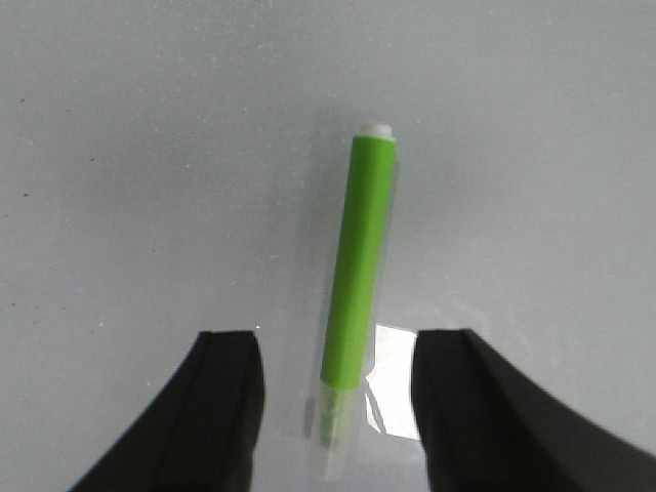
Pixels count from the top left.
Operator: Not the pixel distance, the real one: how far is the spot at x=192, y=429 from the spot at x=617, y=60?
(1) 0.193 meters
(2) 0.297 meters
(3) 0.081 meters
(4) 0.125 meters
Robot: (1)
Operator: Depth to the spot at x=617, y=60, please.
(1) 0.188 meters
(2) 0.107 meters
Robot: (1)
Operator: How far does the camera sit from the spot at x=281, y=57?
(1) 0.075 meters
(2) 0.303 meters
(3) 0.119 meters
(4) 0.190 meters
Robot: (4)
Operator: How far is the spot at x=358, y=354 to the spot at x=131, y=68?
(1) 0.269 meters
(2) 0.137 meters
(3) 0.529 meters
(4) 1.040 meters
Robot: (2)
